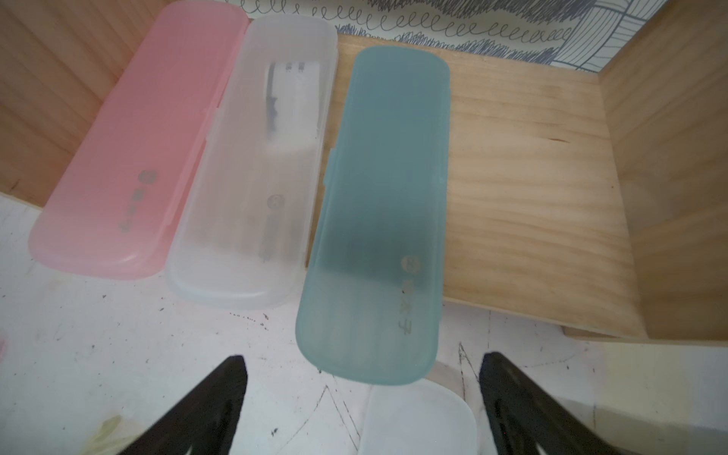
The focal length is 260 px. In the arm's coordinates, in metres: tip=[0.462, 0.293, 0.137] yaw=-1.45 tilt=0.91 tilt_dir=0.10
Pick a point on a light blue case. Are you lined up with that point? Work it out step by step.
Light blue case: pixel (370, 311)
Spot straight below the gripper: (360, 365)
Gap right in the picture ≈ 0.005 m
Gap up in the picture ≈ 0.024 m
Picture right, in the arm's axes = (cos(yaw), sin(yaw)) = (cos(-1.45), sin(-1.45)) = (0.121, -0.993)
Picture up, in the arm's axes = (-sin(yaw), cos(yaw)) = (0.993, 0.121)
Move = gap right · picture right + gap up · picture up = 0.005 · (0.121, -0.993) + 0.024 · (0.993, 0.121) = (0.024, -0.002) m
New position = tip + move = (0.462, 0.293) + (0.024, -0.002) = (0.486, 0.291) m
Distance to move = √(0.024² + (-0.002)²) = 0.024 m
Lined up (within 0.02 m)? 0.024 ≥ 0.02, so no
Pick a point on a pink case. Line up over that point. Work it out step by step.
Pink case: pixel (104, 226)
Spot straight below the gripper: (360, 365)
Gap right in the picture ≈ -0.145 m
Gap up in the picture ≈ 0.064 m
Picture right, in the arm's axes = (cos(yaw), sin(yaw)) = (cos(-1.45), sin(-1.45)) = (0.121, -0.993)
Picture up, in the arm's axes = (-sin(yaw), cos(yaw)) = (0.993, 0.121)
Move = gap right · picture right + gap up · picture up = -0.145 · (0.121, -0.993) + 0.064 · (0.993, 0.121) = (0.046, 0.152) m
New position = tip + move = (0.462, 0.293) + (0.046, 0.152) = (0.508, 0.445) m
Distance to move = √(0.046² + 0.152²) = 0.159 m
Already lined up (within 0.02 m)? 0.159 ≥ 0.02, so no
